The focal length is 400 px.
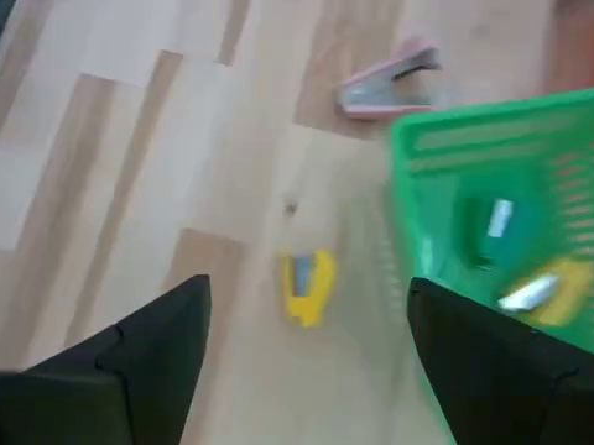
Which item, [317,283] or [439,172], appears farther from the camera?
[439,172]

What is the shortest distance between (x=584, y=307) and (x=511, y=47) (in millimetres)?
152

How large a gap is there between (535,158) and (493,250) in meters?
0.060

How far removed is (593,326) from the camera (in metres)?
0.214

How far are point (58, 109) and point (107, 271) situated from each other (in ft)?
0.328

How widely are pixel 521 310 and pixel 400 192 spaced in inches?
3.85

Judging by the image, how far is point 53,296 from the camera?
0.207 metres

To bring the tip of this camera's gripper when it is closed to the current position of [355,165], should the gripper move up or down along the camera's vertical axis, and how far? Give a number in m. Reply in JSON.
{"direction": "up", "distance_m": 0.051}

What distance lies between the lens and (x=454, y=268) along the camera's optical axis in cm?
22.0

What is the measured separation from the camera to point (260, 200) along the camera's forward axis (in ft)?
0.726

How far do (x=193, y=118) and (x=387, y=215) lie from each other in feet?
0.402

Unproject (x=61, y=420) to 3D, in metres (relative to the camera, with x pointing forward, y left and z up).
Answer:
(0.042, 0.026, -0.022)

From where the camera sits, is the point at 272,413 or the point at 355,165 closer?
the point at 272,413

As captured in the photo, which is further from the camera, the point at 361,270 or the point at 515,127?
the point at 361,270

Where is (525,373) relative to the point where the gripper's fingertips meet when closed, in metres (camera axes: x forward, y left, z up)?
(-0.045, -0.032, -0.005)

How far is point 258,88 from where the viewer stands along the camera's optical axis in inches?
9.15

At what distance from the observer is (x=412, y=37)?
0.795 feet

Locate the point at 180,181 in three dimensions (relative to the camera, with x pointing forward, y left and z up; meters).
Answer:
(0.221, 0.065, 0.023)

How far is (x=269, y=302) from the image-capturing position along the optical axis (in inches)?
8.36

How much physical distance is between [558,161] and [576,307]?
7.8cm

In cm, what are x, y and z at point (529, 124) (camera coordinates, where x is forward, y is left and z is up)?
(19.0, -10.6, 4.5)

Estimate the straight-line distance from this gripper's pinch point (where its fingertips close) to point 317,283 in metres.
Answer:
0.092

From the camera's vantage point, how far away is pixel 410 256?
0.551 feet

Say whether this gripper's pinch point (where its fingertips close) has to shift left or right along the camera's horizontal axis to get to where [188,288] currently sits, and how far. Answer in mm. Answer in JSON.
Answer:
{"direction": "left", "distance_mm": 30}

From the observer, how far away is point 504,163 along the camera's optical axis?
0.227 metres
